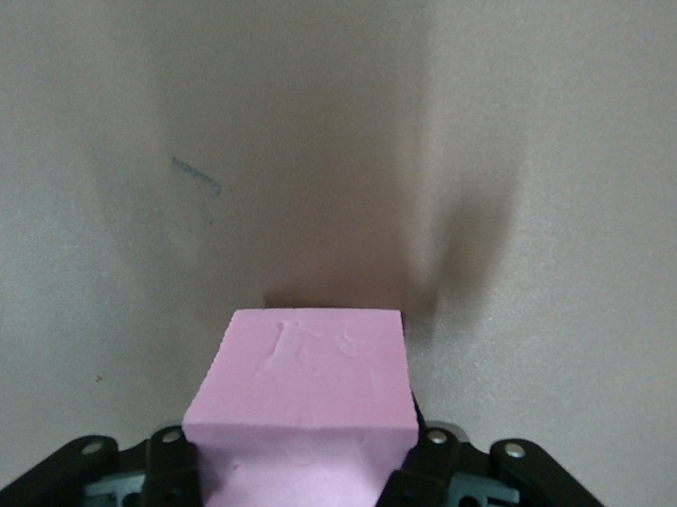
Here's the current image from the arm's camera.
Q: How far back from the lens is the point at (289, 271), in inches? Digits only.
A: 6.1
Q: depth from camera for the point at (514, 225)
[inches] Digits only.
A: 5.2
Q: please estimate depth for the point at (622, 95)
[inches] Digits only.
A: 4.5
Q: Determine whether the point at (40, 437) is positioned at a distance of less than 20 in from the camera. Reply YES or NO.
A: YES
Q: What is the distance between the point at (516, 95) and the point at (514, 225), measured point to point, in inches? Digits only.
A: 1.6
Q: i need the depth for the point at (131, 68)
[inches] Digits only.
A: 5.2
